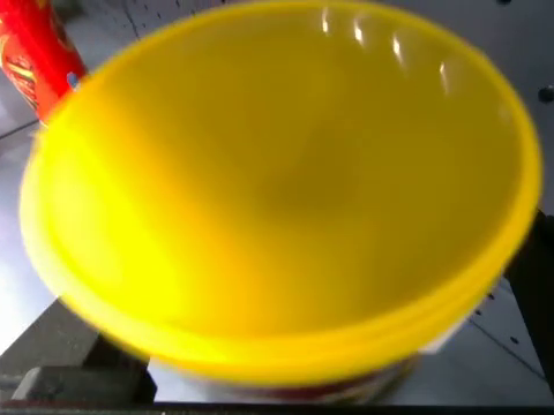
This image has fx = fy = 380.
What's the camera depth reading for the spot at pixel x=1, y=167? Answer in a sentence.
The distance between the lens and the spot at pixel x=1, y=167 is 15.2 inches.

The spot at pixel x=187, y=383 closer than the spot at pixel x=553, y=113?
No.

which one is more distant the spot at pixel x=22, y=114 or the spot at pixel x=543, y=129
Answer in a sentence.
Between the spot at pixel x=543, y=129 and the spot at pixel x=22, y=114, the one that lies farther from the camera is the spot at pixel x=22, y=114.

Distance, the spot at pixel x=553, y=113 to the spot at pixel x=543, y=129? Answer in a sentence.
A straight line from the spot at pixel x=553, y=113 to the spot at pixel x=543, y=129 would be 0.3 inches long.

What distance is the spot at pixel x=37, y=67 from the camera at? Answer in a sentence.
The spot at pixel x=37, y=67 has a depth from the camera of 14.0 inches.

Camera distance of the spot at pixel x=545, y=89? Answer in a sentence.
The spot at pixel x=545, y=89 lies at roughly 5.3 inches from the camera.

